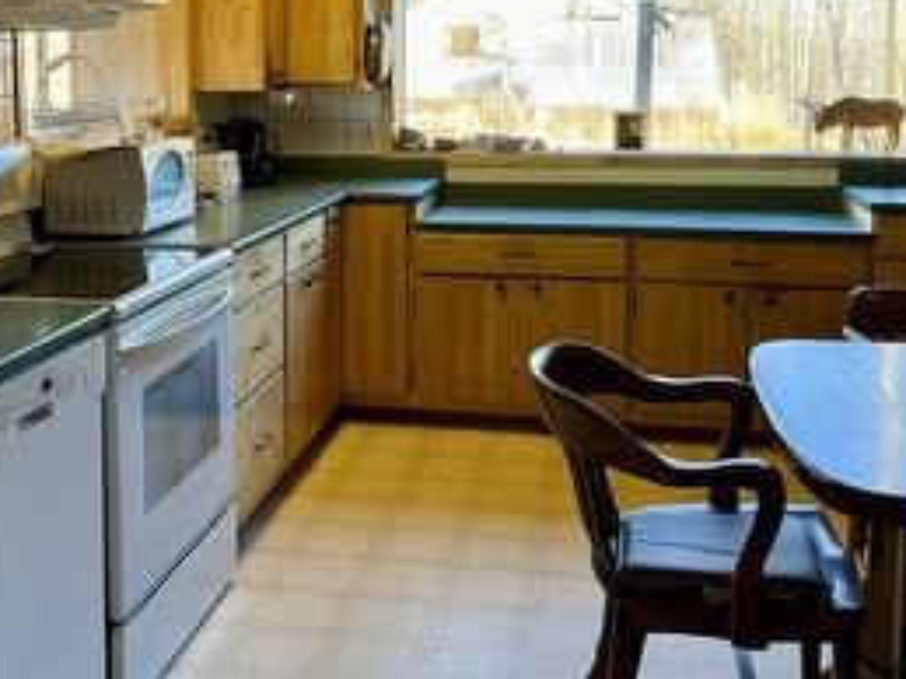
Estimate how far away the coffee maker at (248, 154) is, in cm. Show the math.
Edge pixels: (237, 116), (254, 187)
Actual size ≈ 29.3 cm
Size in pixels = √((254 − 237)² + (187 − 116)²) = 73 px
Focal length ≈ 1180 px
Depth = focal length × actual size ÷ size in pixels = 1180 × 29.3 ÷ 73 = 473.6 cm
